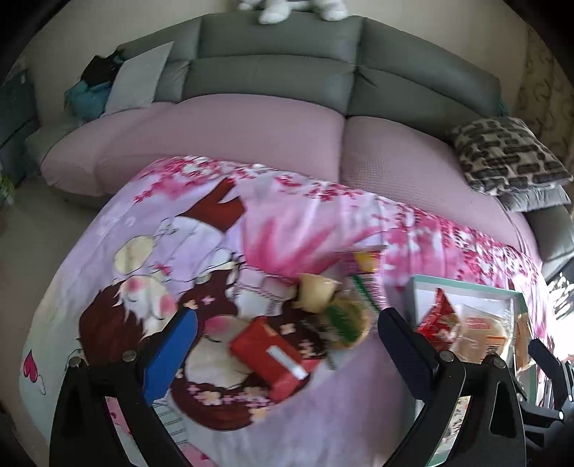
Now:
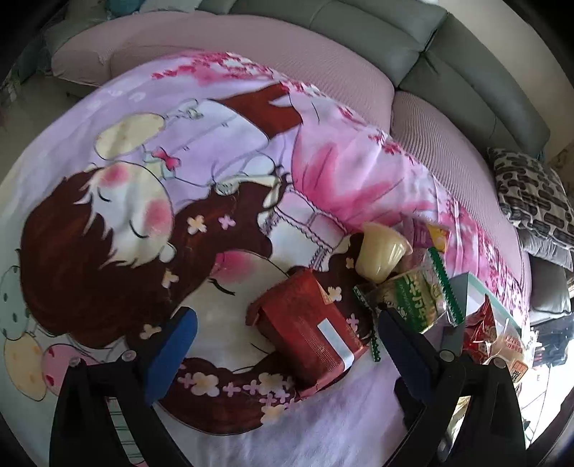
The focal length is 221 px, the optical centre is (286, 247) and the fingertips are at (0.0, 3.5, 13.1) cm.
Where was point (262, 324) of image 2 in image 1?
[237, 356]
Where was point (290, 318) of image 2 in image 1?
[249, 349]
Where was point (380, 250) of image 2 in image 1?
[310, 291]
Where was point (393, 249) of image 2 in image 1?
[322, 288]
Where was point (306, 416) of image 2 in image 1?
[285, 414]
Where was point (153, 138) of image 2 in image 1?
[150, 255]
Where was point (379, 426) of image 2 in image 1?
[354, 422]
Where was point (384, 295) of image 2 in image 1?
[320, 321]
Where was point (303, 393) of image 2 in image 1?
[274, 397]
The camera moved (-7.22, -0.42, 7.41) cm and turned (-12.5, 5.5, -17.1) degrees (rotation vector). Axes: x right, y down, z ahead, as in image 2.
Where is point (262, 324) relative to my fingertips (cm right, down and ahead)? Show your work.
Match in image 1: (237, 356)
Lens distortion: too large to triangulate
Depth ≈ 12.1 cm
Right of the camera ≈ -1.3 cm
Down from the camera ≈ 4.5 cm
From the fingertips = (right, down, depth) - fingertips = (-1.3, 4.5, 12.1) - (0.0, 3.5, 13.1) = (-1.3, 1.0, -1.0) cm
Would closing now pinch that exact spot? yes
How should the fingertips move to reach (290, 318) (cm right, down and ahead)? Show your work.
Match in image 1: (249, 349)
Lens distortion: too large to triangulate
Depth ≈ 11.5 cm
Right of the camera ≈ 0.2 cm
Down from the camera ≈ 3.9 cm
From the fingertips = (right, down, depth) - fingertips = (0.2, 3.9, 11.5) - (0.0, 3.5, 13.1) = (0.2, 0.4, -1.6) cm
Would closing now pinch that exact spot? yes
